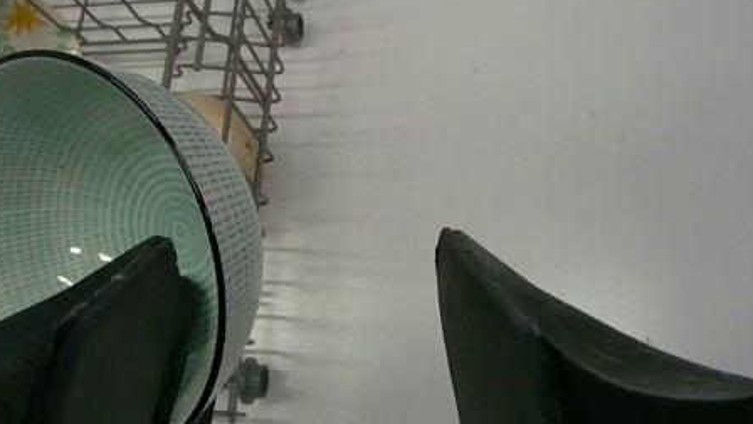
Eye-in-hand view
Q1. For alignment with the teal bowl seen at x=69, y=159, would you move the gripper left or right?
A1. Left.

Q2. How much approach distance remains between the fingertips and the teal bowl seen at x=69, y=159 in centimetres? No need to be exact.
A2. 6 cm.

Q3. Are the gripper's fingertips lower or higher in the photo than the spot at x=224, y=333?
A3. Higher.

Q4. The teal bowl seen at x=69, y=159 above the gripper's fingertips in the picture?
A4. Yes.

